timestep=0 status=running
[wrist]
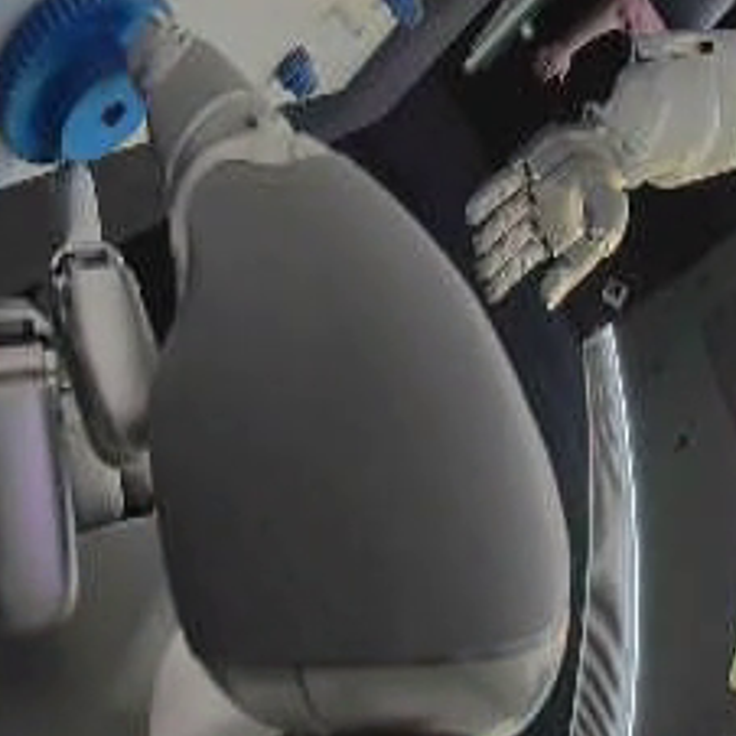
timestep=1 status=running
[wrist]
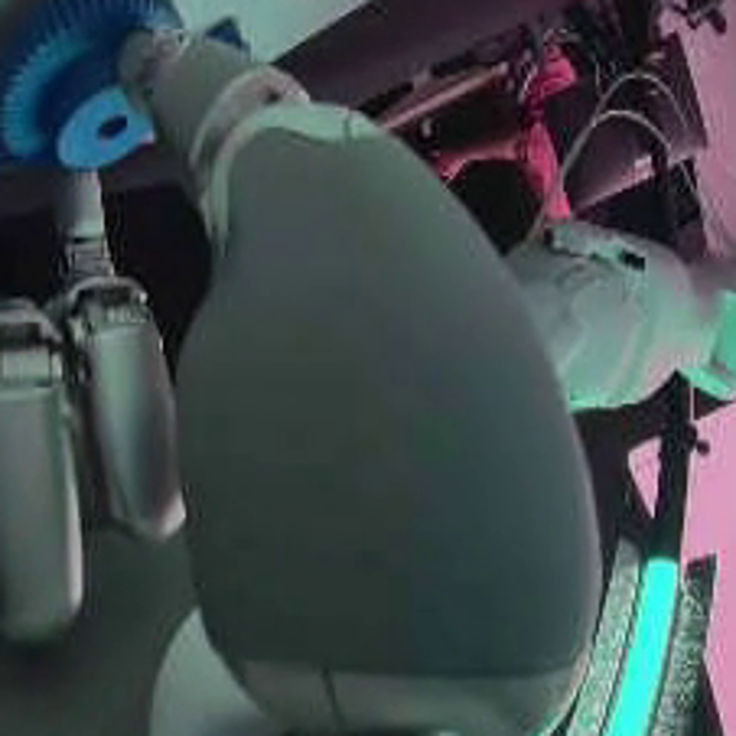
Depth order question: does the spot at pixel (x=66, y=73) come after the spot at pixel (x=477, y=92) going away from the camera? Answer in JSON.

{"estimate": false}

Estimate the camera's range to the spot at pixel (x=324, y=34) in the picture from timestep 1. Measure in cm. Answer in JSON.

{"estimate_cm": 22.8}

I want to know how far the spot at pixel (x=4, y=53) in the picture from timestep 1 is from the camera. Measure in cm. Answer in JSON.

{"estimate_cm": 8.0}

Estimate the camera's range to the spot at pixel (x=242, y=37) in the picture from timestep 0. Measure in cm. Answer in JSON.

{"estimate_cm": 17.0}

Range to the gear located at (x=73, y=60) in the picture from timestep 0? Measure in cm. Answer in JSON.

{"estimate_cm": 8.4}

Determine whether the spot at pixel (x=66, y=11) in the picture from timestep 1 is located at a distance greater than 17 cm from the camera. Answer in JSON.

{"estimate": false}

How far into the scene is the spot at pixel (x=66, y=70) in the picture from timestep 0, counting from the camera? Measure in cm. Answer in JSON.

{"estimate_cm": 8.4}

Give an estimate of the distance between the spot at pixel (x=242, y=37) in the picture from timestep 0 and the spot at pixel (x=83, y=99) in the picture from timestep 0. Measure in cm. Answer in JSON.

{"estimate_cm": 10.5}

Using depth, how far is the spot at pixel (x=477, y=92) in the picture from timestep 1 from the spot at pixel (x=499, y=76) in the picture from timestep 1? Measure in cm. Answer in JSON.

{"estimate_cm": 9.0}

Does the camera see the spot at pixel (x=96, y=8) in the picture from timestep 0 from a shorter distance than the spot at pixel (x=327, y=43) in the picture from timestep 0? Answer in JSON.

{"estimate": true}

